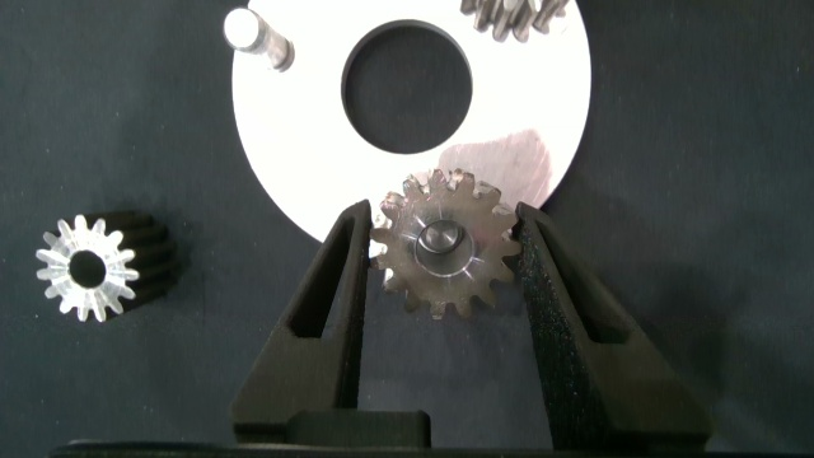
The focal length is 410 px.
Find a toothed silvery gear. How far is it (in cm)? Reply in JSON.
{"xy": [108, 258], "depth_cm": 15.5}
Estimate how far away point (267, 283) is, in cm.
17.7
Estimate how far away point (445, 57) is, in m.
0.161
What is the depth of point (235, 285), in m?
0.178
